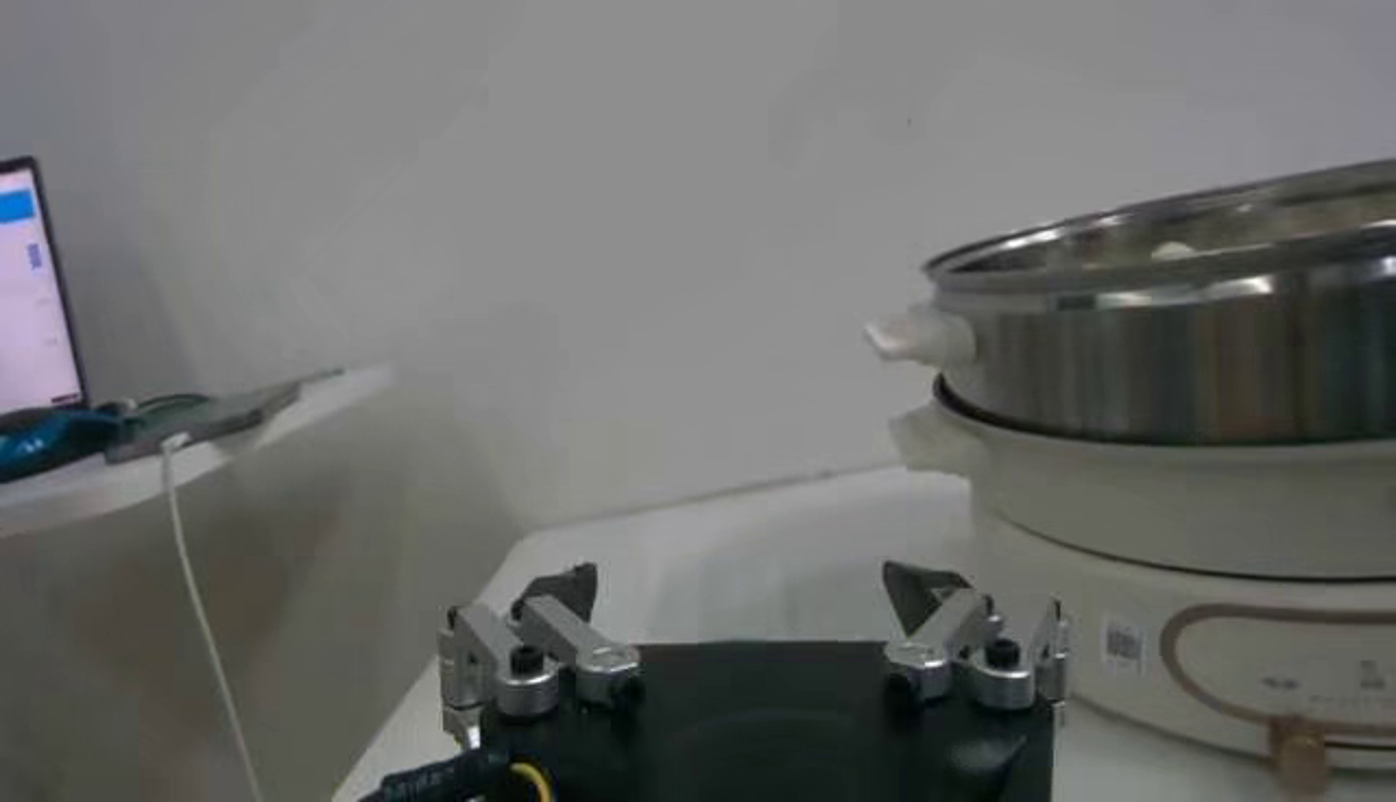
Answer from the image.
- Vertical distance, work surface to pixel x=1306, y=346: 7.2 inches
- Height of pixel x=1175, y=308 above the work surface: 7.9 inches
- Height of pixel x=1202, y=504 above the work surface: 4.9 inches
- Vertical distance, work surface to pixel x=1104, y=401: 6.5 inches
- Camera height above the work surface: 10.3 inches
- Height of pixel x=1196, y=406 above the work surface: 6.5 inches
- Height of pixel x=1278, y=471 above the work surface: 5.4 inches
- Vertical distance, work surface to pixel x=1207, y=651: 2.4 inches
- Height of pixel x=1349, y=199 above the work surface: 8.0 inches
